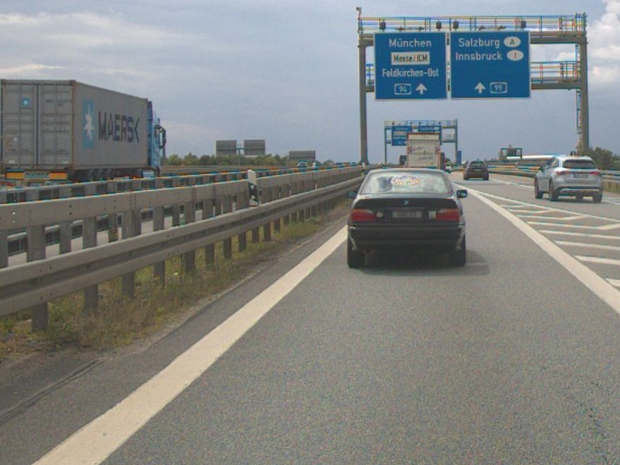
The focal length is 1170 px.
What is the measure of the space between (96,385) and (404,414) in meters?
2.42

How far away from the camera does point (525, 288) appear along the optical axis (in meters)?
13.8

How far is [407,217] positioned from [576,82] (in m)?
62.8

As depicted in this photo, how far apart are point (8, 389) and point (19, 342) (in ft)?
5.11

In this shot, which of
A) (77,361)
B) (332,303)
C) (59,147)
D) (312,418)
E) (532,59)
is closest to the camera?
(312,418)

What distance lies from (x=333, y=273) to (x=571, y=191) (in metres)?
26.3

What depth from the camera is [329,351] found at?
957 centimetres

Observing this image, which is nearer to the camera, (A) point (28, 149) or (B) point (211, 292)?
(B) point (211, 292)

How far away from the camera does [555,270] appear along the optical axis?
15.9 m

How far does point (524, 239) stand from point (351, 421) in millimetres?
15423

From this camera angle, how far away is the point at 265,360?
924 centimetres

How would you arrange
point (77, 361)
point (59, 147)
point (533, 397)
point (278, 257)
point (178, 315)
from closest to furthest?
1. point (533, 397)
2. point (77, 361)
3. point (178, 315)
4. point (278, 257)
5. point (59, 147)

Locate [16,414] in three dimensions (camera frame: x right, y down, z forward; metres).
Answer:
(-1.77, 1.05, 7.55)

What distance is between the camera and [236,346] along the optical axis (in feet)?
33.0

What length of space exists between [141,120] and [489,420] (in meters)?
45.4

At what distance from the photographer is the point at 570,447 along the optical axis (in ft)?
21.0

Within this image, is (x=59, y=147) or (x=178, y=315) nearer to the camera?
(x=178, y=315)

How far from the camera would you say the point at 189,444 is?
6713 millimetres

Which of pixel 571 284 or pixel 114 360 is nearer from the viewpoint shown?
pixel 114 360

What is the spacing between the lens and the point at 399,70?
2975 inches

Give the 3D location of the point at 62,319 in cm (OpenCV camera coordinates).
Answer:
(-221, 74, 1109)

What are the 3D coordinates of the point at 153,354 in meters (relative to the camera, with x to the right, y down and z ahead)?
(-1.24, 0.92, 9.77)

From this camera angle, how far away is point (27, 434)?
6991 millimetres
